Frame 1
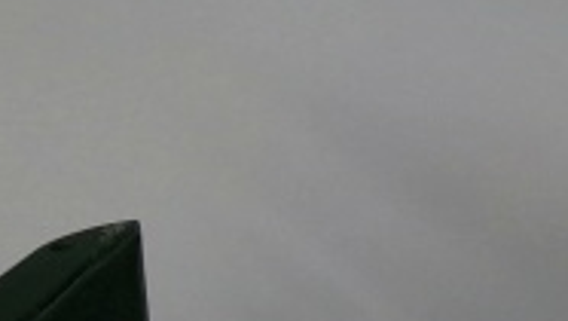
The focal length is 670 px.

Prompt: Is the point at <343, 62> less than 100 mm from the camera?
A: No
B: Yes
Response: A: No

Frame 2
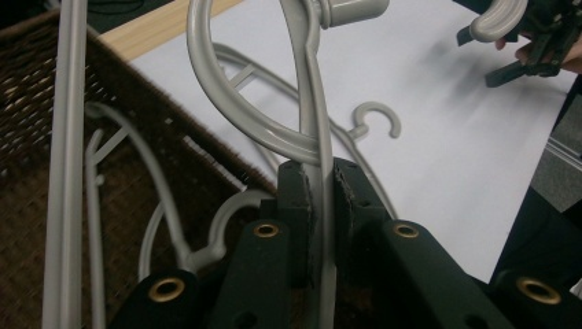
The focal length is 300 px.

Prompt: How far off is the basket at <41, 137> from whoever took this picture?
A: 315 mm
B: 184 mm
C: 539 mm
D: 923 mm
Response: A: 315 mm

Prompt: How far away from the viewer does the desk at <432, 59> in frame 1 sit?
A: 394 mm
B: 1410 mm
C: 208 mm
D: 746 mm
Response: C: 208 mm

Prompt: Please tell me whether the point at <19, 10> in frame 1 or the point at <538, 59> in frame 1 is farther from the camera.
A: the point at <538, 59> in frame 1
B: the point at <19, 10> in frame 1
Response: B: the point at <19, 10> in frame 1

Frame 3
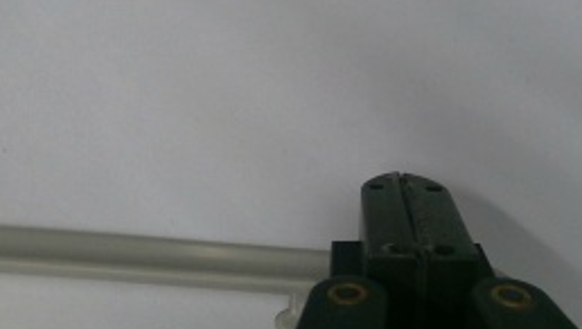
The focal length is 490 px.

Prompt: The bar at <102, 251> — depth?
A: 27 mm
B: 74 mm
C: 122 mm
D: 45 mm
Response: C: 122 mm

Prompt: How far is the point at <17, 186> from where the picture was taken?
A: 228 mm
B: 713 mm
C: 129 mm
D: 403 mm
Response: C: 129 mm

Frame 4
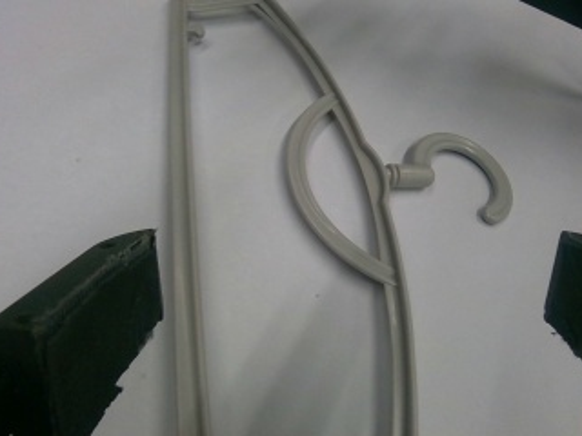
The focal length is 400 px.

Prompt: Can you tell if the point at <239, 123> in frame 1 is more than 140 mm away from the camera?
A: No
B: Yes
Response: B: Yes

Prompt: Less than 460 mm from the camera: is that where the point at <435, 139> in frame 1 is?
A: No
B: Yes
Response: B: Yes

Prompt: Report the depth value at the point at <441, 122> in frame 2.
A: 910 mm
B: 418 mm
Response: B: 418 mm

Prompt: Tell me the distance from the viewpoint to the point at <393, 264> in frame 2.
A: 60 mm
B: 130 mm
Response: A: 60 mm

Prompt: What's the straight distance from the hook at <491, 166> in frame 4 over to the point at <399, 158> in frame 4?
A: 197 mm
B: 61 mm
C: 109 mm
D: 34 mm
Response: B: 61 mm

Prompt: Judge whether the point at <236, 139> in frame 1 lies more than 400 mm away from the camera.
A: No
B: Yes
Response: A: No

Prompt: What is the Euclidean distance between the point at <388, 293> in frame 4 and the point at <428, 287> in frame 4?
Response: 22 mm

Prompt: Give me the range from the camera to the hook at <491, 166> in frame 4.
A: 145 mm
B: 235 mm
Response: B: 235 mm

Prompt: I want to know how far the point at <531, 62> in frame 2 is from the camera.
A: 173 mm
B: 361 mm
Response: B: 361 mm

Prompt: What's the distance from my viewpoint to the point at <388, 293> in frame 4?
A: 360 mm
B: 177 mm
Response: B: 177 mm

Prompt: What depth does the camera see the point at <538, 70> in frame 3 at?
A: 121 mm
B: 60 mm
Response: A: 121 mm

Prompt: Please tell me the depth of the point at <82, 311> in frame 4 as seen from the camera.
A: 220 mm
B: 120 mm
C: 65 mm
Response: C: 65 mm

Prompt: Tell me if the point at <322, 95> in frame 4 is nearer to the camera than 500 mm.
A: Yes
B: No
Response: A: Yes

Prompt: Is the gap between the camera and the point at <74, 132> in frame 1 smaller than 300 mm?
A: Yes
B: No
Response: A: Yes

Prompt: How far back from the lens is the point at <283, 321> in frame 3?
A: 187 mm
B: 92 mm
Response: B: 92 mm

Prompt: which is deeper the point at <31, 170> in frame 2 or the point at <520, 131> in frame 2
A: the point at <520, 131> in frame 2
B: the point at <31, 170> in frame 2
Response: A: the point at <520, 131> in frame 2

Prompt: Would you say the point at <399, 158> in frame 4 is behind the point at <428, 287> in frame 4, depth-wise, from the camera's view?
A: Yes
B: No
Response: A: Yes

